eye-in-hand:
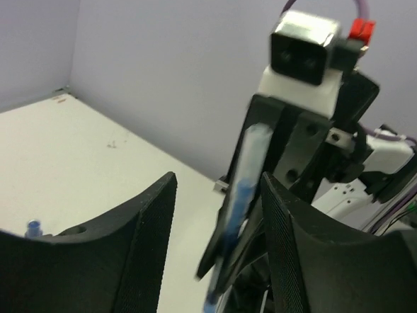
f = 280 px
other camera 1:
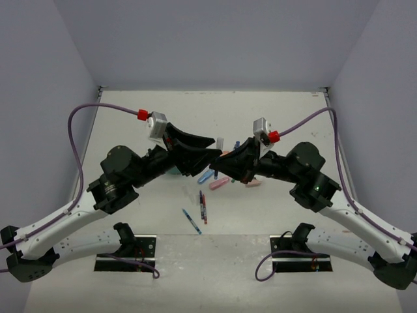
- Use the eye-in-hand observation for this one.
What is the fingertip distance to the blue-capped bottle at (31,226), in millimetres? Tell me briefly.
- The blue-capped bottle at (31,226) is located 378 millimeters from the end effector's fingertips.
